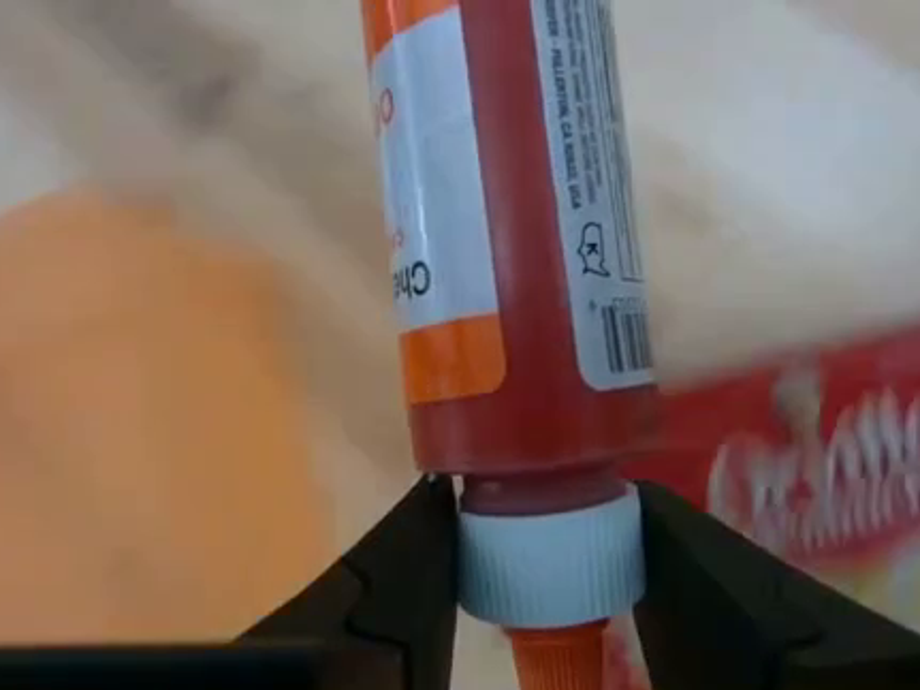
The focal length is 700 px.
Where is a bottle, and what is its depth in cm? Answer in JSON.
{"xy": [494, 84], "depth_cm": 8.6}
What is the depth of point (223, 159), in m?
0.241
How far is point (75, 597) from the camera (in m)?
0.285
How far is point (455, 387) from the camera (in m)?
0.090
